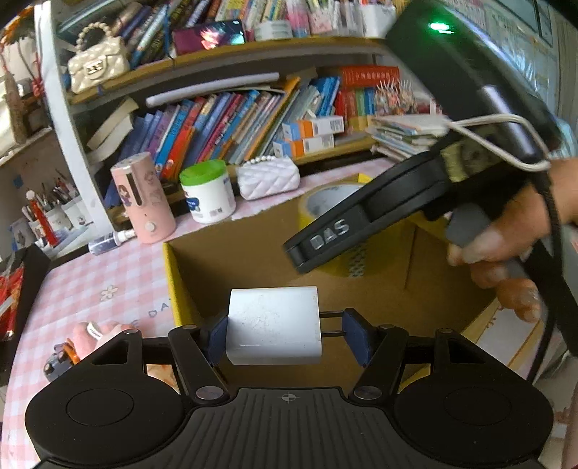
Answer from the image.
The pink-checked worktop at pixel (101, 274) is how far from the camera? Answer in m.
0.432 m

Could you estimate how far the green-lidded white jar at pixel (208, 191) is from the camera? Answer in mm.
473 mm

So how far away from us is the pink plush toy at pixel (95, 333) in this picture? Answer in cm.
21.8 cm

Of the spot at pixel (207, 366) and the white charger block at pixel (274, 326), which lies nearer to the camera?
the spot at pixel (207, 366)

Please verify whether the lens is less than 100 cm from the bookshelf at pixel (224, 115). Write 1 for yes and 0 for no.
1

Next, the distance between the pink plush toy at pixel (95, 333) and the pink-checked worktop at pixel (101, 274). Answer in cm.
27.2 cm

